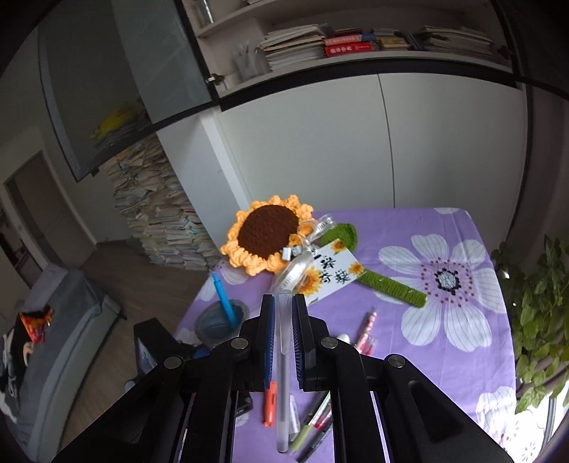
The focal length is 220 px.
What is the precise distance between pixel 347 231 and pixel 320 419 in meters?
0.339

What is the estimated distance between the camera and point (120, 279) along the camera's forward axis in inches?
64.42

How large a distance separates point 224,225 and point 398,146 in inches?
28.09

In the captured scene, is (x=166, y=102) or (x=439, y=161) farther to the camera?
(x=166, y=102)

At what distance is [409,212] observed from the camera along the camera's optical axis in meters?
0.438

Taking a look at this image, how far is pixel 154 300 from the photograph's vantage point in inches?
50.57

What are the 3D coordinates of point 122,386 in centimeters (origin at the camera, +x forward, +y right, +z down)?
(78.2, -89.5, 79.9)

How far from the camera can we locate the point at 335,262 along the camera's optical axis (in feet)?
1.179

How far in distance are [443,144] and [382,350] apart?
0.596m

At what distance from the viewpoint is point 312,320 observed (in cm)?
9.3

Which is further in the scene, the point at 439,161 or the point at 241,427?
the point at 439,161

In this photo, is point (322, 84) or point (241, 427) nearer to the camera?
point (241, 427)

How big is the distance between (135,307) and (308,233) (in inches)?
58.78

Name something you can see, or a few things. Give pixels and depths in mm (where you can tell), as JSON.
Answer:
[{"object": "blue pen", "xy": [223, 301]}, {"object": "orange marker", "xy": [270, 402], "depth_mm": 229}, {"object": "green stem", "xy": [391, 285], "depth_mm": 300}, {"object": "crocheted sunflower", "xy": [267, 235], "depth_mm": 416}, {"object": "holder", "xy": [221, 322]}, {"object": "clear white pen", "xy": [283, 378]}]

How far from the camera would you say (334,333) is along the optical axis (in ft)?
0.967

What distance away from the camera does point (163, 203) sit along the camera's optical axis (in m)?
1.075

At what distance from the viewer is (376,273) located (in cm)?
32.1

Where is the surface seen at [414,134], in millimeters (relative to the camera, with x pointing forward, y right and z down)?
(491, 377, -314)
